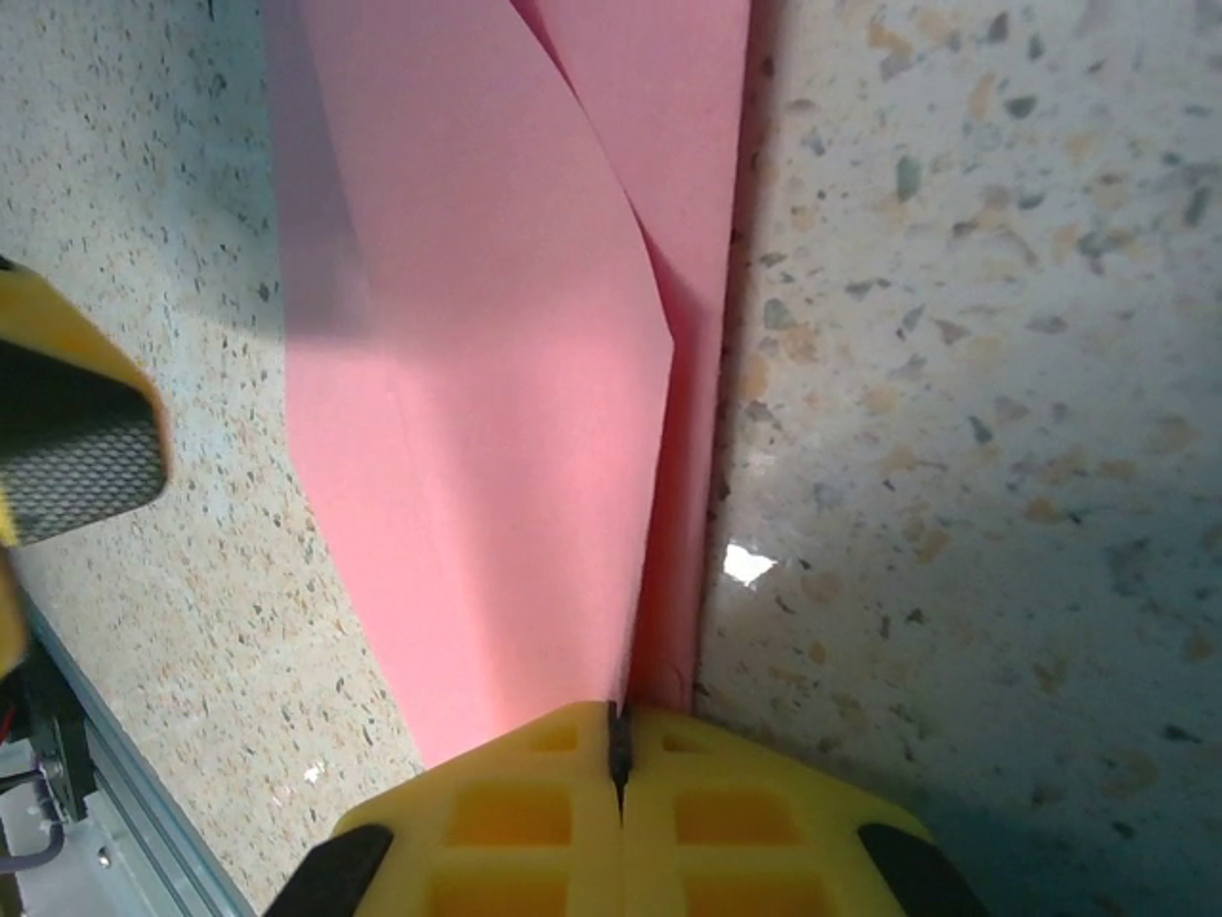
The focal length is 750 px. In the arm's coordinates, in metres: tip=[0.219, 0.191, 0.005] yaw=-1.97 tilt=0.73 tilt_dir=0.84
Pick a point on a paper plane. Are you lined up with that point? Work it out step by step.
Paper plane: pixel (497, 383)
Spot straight below the gripper: (635, 736)
Gap right in the image ~ -0.020 m
Gap up in the image ~ 0.044 m
Image right, in the arm's axes = (cos(yaw), sin(yaw)) = (cos(-1.97), sin(-1.97)) = (-0.389, -0.921)
Image up, in the arm's axes = (-sin(yaw), cos(yaw)) = (0.921, -0.389)
Move = gap right * image right + gap up * image up = -0.020 * (-0.389, -0.921) + 0.044 * (0.921, -0.389) = (0.048, 0.001) m
Goal = tip + move = (0.219, 0.191) + (0.048, 0.001) = (0.267, 0.192) m
Distance to move = sqrt(0.048**2 + 0.001**2) = 0.048 m
Lined up (within 0.02 m)? 0.048 >= 0.02, so no
